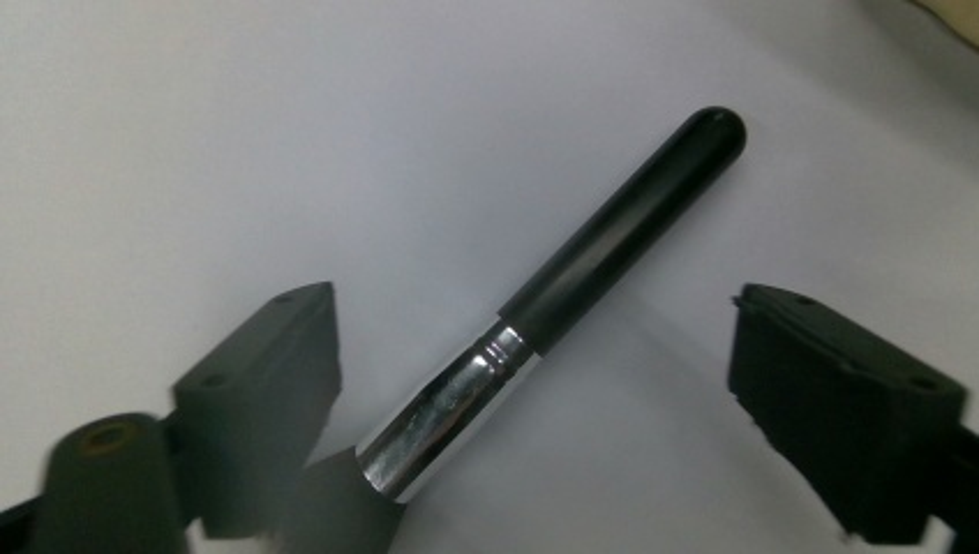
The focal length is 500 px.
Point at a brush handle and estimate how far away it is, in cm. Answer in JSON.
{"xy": [624, 236], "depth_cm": 12.4}
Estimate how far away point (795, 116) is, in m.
0.13
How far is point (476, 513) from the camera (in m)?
0.14
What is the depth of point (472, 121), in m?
0.15
